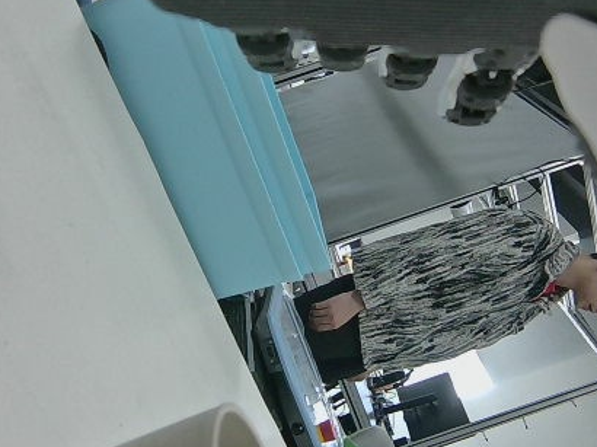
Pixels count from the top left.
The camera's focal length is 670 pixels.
### Assess if the point at (363,12) is at a larger distance from the camera than the point at (25,268).
no

### I wonder if the point at (144,16) is further away from the camera than the point at (73,307).
yes

### From where the camera stands, is the point at (558,61) or the point at (104,307) closer? Tell me briefly.
The point at (558,61) is in front.

### What's the camera depth reading for the point at (114,50)? Tell me briefly.
58.5 centimeters or so.

### What is the direct line distance between the point at (363,12) and the point at (104,307)? Tell me briefly.
Approximately 35.8 centimeters.

